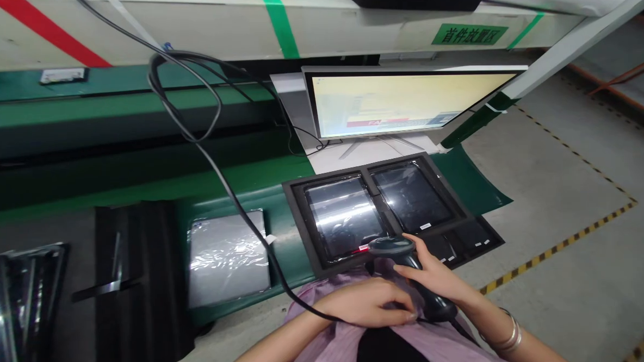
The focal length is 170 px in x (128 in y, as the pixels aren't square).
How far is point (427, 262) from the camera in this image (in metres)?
0.25

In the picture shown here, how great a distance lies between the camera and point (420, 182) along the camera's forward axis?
17.97 inches

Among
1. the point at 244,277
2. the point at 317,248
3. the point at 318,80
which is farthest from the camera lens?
the point at 244,277

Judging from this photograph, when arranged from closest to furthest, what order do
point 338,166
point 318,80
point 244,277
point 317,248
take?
point 318,80
point 317,248
point 244,277
point 338,166

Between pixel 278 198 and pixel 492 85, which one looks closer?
pixel 492 85

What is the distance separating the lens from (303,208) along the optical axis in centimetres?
46.1

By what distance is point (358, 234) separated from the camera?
0.41 metres

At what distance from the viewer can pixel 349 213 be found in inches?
40.58

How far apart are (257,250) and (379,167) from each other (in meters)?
0.42

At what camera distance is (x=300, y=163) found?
1.966ft

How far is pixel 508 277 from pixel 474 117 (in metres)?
1.62

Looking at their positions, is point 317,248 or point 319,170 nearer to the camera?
point 317,248

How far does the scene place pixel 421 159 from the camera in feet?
1.58

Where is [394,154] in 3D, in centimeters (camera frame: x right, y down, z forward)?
(25.1, -12.3, 56.8)

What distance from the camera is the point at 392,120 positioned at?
438 millimetres

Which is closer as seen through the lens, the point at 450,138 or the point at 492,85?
the point at 492,85

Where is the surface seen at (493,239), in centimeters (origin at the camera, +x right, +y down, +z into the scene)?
(79.6, 37.0, 64.9)

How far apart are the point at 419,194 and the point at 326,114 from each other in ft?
1.18

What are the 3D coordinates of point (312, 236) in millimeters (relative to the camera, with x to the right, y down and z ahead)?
(-20, 171, 423)

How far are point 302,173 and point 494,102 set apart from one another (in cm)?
59.5

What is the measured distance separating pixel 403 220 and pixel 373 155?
0.30m

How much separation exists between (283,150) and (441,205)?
1.735ft

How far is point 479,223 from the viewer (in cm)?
66.8
